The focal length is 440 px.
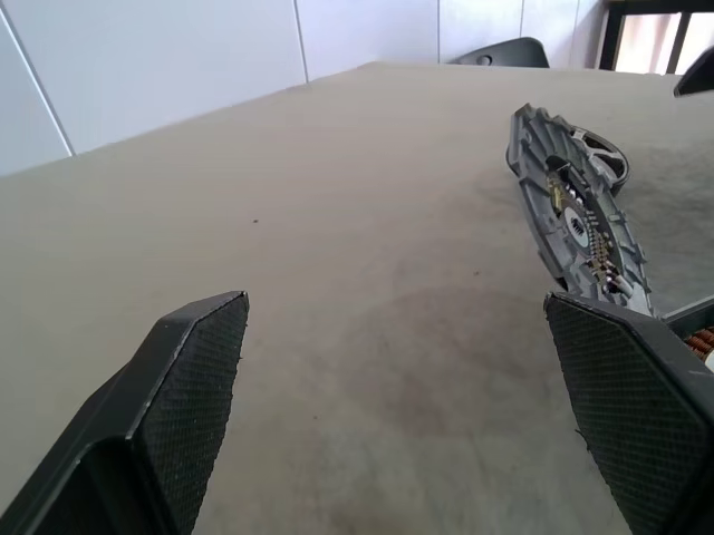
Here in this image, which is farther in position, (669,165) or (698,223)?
(669,165)

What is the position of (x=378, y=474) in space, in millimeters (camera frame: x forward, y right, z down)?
(147, 7, 67)

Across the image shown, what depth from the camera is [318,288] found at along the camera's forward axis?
0.238 m

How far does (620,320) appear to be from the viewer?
7.6 cm

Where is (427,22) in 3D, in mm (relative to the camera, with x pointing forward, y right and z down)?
(869, 141, -504)

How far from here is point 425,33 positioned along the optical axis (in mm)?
875

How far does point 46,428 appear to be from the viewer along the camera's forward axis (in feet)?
0.580

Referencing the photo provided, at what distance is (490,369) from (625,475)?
0.350 ft

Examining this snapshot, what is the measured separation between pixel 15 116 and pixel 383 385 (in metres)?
0.520

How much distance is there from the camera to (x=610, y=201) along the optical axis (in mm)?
179

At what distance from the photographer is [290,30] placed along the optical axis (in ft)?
2.220

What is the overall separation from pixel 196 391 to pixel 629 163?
0.367m

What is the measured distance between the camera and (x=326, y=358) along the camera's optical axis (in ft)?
0.639

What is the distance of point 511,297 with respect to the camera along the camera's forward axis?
0.216m

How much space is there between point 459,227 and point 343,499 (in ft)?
0.600

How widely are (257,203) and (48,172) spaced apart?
28.9cm

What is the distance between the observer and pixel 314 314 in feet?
0.725

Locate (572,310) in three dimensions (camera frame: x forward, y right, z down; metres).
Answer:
(0.092, 0.045, 0.008)

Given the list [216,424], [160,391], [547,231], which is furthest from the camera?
[547,231]

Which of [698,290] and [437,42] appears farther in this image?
[437,42]

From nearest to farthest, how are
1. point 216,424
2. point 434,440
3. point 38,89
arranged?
point 216,424 → point 434,440 → point 38,89

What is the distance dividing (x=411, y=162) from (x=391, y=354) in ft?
0.741

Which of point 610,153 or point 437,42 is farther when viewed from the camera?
point 437,42
